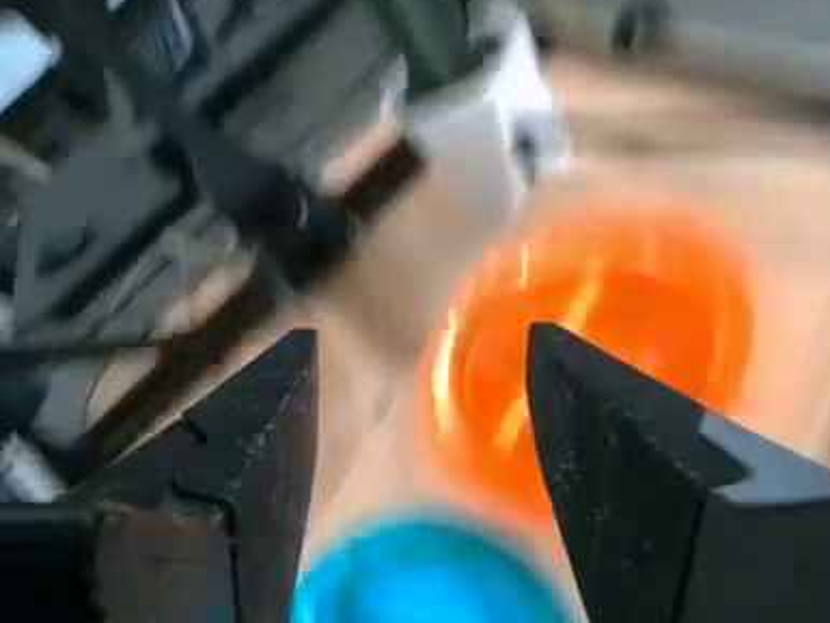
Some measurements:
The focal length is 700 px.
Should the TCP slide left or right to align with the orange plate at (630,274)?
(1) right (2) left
1
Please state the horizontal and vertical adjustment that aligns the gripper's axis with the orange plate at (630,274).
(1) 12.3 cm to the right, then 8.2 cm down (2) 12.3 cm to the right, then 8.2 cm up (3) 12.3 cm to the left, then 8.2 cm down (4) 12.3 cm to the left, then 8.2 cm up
1
